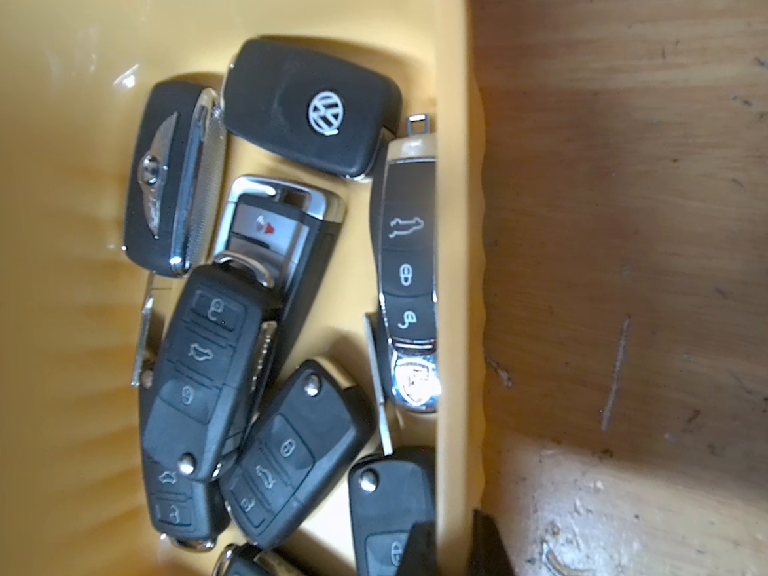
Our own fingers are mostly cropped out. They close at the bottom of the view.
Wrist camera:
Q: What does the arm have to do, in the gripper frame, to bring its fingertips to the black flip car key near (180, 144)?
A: 90 mm left, then 63 mm up, then 92 mm forward
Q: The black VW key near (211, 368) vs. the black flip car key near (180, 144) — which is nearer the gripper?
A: black VW key
